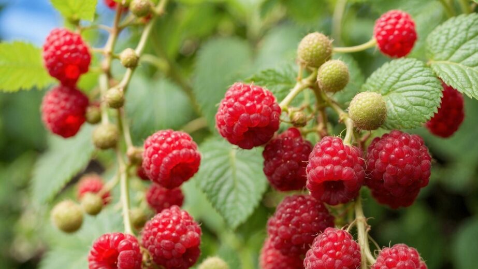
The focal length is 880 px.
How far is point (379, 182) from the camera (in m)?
0.25
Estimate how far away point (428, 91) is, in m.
0.26
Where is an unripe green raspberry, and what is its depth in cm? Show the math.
Location: (367, 110)
Edge pixels: (366, 91), (370, 130)
Size in pixels = sqrt((370 - 366)^2 + (130 - 91)^2) = 39 px
Physical size ≈ 1.1 cm
Depth = focal length * physical size / size in pixels = 880 * 1.1 / 39 = 24.8 cm
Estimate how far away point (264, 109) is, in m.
0.25
